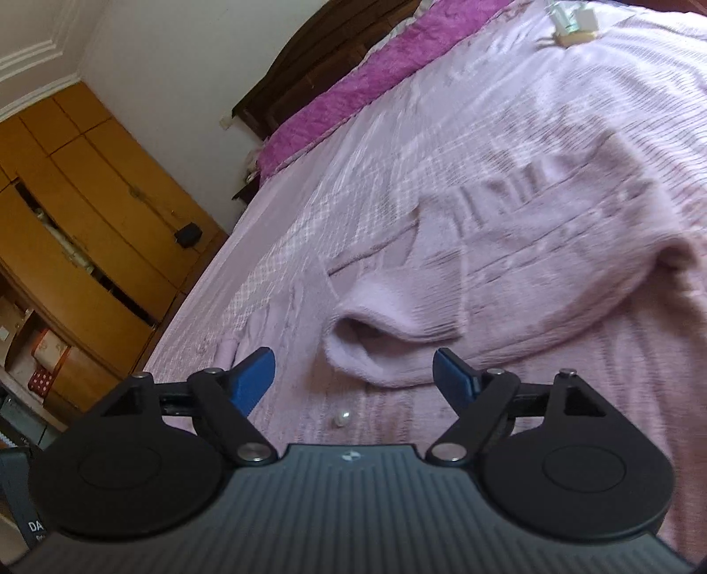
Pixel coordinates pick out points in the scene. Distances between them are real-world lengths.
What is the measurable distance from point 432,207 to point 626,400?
26.3cm

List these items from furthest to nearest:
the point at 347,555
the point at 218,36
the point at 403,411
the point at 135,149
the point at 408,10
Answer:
the point at 135,149 > the point at 218,36 > the point at 408,10 > the point at 403,411 > the point at 347,555

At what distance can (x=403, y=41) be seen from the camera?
1.332 metres

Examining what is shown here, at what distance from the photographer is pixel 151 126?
7.224 feet

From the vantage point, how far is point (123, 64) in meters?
1.792

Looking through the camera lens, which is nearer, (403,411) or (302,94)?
(403,411)

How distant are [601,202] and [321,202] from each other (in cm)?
52.1

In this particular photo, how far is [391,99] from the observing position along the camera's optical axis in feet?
3.668

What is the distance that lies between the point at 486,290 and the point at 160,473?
21.3cm

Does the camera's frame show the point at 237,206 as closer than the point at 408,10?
No

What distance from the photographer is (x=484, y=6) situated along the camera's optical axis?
111.3 cm

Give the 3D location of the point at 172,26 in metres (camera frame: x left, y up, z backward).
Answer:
(1.365, 1.865, -1.635)

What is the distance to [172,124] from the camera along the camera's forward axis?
2.205 meters

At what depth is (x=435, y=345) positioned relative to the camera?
0.210 m

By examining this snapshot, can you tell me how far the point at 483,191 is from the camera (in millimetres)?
294

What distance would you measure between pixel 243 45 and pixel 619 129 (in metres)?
2.384

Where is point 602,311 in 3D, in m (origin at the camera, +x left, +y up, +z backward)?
(-0.129, -0.018, -0.136)

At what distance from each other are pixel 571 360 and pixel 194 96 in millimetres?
2734

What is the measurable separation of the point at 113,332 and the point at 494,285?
7.590 ft

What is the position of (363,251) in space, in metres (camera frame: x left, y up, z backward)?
(-0.009, 0.029, -0.383)

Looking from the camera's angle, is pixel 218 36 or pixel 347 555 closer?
pixel 347 555

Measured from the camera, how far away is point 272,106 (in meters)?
2.029

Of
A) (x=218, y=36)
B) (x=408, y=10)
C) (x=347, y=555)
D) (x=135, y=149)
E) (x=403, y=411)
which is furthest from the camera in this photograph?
(x=135, y=149)
